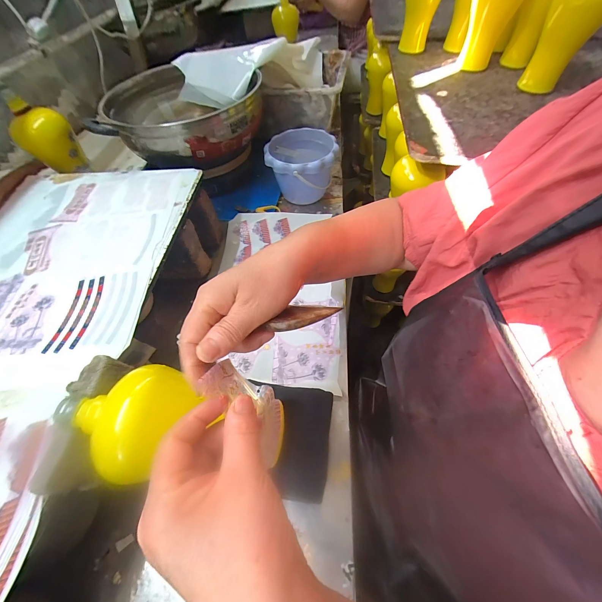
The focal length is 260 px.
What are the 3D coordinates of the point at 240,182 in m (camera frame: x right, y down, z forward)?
(-0.149, -0.291, 0.644)

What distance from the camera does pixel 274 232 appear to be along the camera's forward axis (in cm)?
58.3

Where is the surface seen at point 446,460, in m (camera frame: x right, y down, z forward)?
(0.113, 0.123, 0.204)

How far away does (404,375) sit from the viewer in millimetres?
268

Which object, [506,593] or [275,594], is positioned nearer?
[275,594]

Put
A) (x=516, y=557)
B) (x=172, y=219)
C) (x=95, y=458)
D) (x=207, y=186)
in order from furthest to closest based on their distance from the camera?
(x=207, y=186)
(x=172, y=219)
(x=95, y=458)
(x=516, y=557)

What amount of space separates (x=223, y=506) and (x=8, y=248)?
21.78 inches

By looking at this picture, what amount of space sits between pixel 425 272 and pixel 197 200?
400 millimetres

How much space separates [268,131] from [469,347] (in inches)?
33.68

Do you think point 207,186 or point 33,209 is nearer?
point 33,209

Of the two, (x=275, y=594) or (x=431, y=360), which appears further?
(x=431, y=360)

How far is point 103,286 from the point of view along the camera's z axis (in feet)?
1.195

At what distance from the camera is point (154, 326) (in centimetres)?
47.3

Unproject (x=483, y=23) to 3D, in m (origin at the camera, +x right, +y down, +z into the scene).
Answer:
(0.413, -0.627, 0.594)

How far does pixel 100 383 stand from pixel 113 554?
22.4cm

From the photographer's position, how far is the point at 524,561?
158mm

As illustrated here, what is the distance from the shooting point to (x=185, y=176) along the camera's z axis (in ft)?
1.583

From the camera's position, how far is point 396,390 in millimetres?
282

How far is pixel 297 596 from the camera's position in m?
0.130

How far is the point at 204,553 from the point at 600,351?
24.2 centimetres

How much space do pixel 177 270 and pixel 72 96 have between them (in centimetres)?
89.2

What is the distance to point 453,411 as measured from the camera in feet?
0.686

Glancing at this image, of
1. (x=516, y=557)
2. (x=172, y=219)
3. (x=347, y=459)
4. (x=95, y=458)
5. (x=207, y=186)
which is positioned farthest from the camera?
(x=207, y=186)
